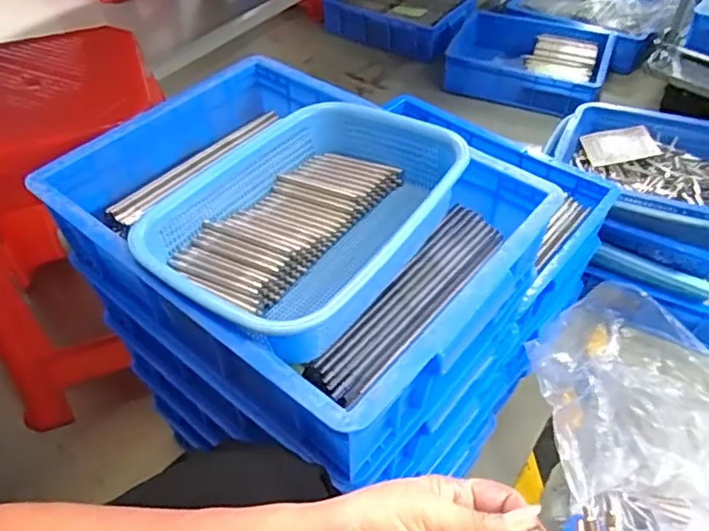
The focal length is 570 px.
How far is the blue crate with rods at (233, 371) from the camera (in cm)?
55.6
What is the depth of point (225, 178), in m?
0.485
